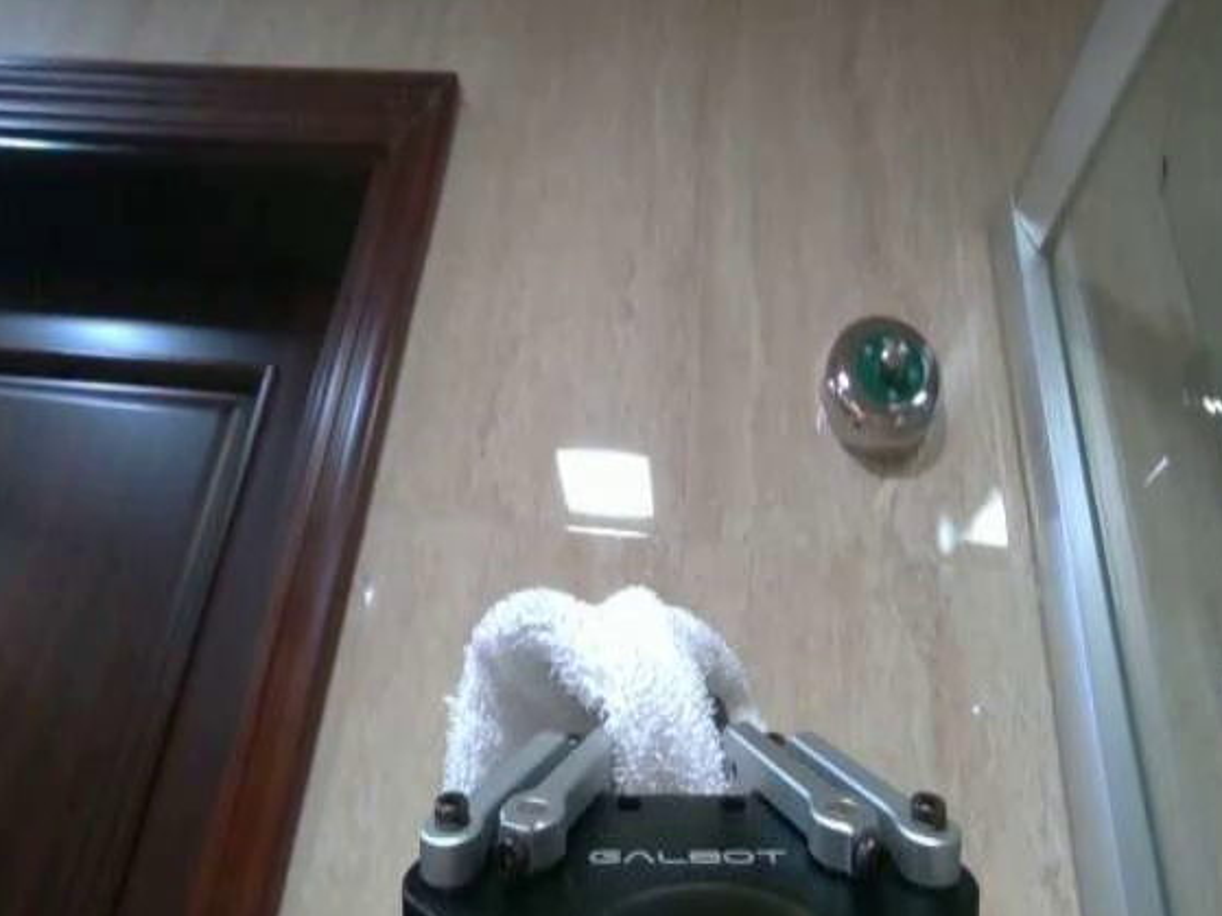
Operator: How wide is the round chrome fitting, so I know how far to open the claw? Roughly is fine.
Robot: ~9cm
